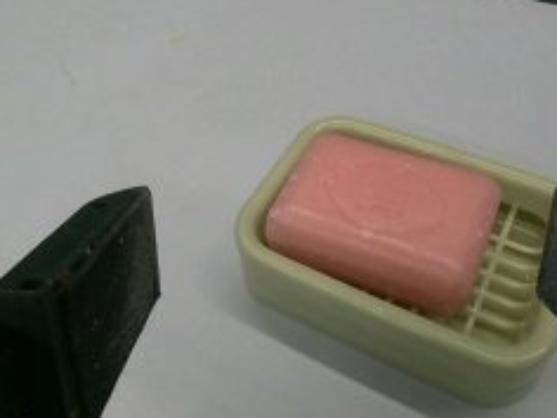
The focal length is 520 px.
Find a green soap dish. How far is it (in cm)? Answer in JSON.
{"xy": [477, 353], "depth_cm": 16.4}
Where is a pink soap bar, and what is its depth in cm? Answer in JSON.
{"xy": [381, 213], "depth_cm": 18.3}
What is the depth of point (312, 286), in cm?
18.3
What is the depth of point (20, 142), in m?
0.288
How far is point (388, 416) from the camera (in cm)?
18.4
